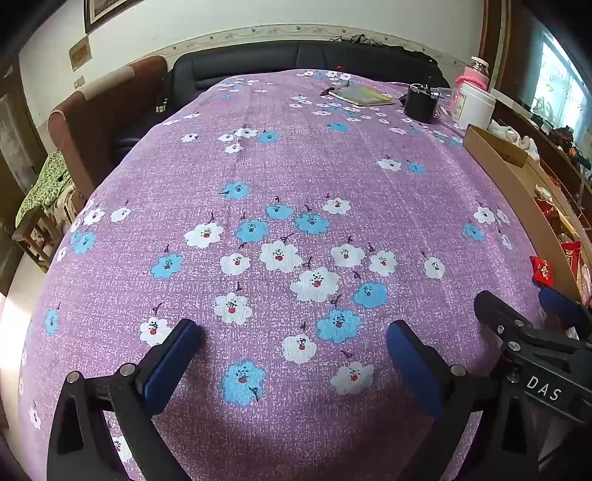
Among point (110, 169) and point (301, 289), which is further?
point (110, 169)

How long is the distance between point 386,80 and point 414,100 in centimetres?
115.7

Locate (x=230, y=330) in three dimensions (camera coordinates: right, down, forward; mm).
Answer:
(-33, 40, 112)

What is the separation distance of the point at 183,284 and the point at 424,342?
0.481 ft

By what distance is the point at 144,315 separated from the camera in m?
0.112

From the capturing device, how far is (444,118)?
0.325m

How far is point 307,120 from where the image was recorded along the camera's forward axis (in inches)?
10.26

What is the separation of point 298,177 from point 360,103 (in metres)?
0.259

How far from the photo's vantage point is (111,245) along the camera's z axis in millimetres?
138

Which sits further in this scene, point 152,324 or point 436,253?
point 436,253

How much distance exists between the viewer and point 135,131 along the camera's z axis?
2.798 feet

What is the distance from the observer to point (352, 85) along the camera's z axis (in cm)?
38.1

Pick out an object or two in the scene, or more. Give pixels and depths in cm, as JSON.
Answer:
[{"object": "purple flowered cloth", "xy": [281, 159], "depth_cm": 20.3}]

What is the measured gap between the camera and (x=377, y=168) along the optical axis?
19.8 cm

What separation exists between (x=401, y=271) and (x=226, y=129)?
0.248m

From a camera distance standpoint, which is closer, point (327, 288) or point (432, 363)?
point (432, 363)

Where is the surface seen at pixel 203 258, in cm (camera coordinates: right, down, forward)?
(-5.7, 0.2, 13.9)

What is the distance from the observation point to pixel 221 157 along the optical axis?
0.679 ft
